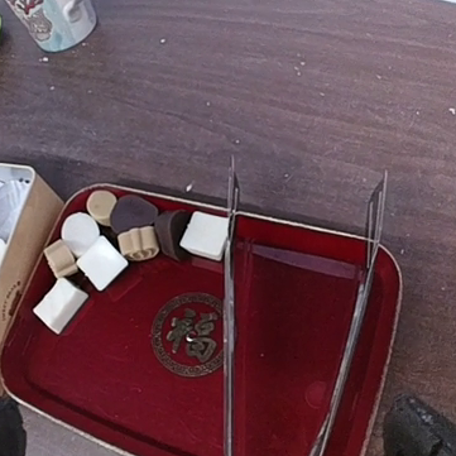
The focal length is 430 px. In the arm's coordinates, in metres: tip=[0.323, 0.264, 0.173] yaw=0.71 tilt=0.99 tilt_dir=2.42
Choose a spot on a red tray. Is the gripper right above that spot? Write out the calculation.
Red tray: at (315, 402)
Where the gripper would land: (258, 431)
Gap right in the image ≈ 0.034 m
Gap up in the image ≈ 0.015 m
Image right, in the arm's axes = (cos(yaw), sin(yaw)) = (cos(0.71), sin(0.71)) = (0.758, 0.652)
Image up, in the arm's axes = (-sin(yaw), cos(yaw)) = (-0.652, 0.758)
Move = gap right × image right + gap up × image up = 0.034 × (0.758, 0.652) + 0.015 × (-0.652, 0.758) = (0.016, 0.034) m
Goal = tip + move = (0.323, 0.264) + (0.016, 0.034) = (0.339, 0.298) m
Length of the move = √(0.016² + 0.034²) = 0.038 m
Lined up (within 0.02 m)? 0.038 ≥ 0.02, so no
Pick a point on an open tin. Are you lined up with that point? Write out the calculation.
Open tin: at (22, 276)
Where the gripper would land: (258, 431)
Gap right in the image ≈ -0.157 m
Gap up in the image ≈ 0.103 m
Image right, in the arm's axes = (cos(yaw), sin(yaw)) = (cos(0.71), sin(0.71)) = (0.758, 0.652)
Image up, in the arm's axes = (-sin(yaw), cos(yaw)) = (-0.652, 0.758)
Move = gap right × image right + gap up × image up = -0.157 × (0.758, 0.652) + 0.103 × (-0.652, 0.758) = (-0.186, -0.024) m
Goal = tip + move = (0.323, 0.264) + (-0.186, -0.024) = (0.137, 0.240) m
Length of the move = √((-0.186)² + (-0.024)²) = 0.188 m
Lined up (within 0.02 m)? 0.188 ≥ 0.02, so no
